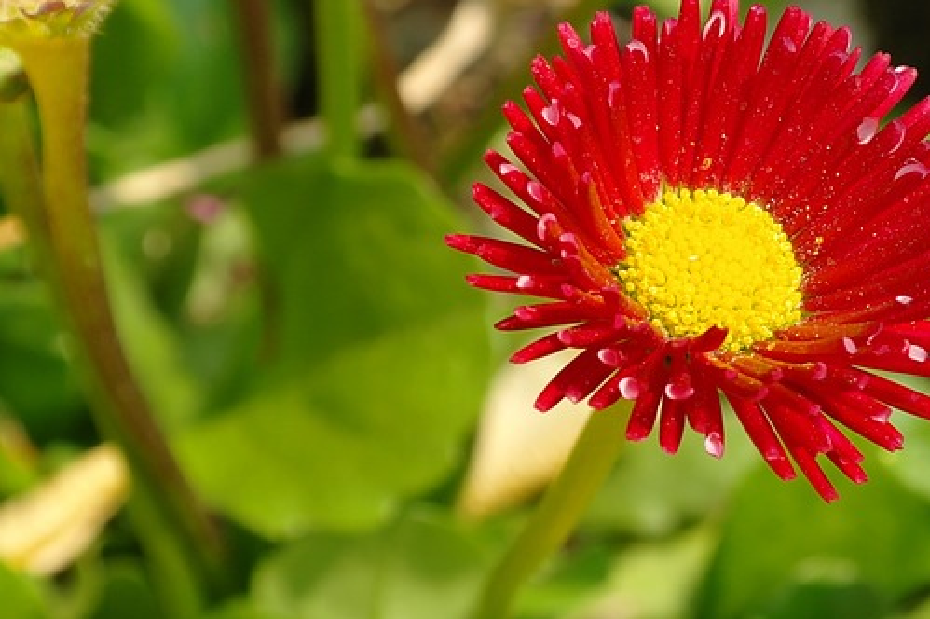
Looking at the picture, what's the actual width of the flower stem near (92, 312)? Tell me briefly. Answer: About 0.3 centimetres, judging by the image.
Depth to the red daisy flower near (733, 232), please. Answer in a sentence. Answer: It's roughly 18.4 centimetres from the lens.
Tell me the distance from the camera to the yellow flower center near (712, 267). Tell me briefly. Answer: 18.2 centimetres or so.
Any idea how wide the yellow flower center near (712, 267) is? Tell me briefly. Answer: 1.1 centimetres
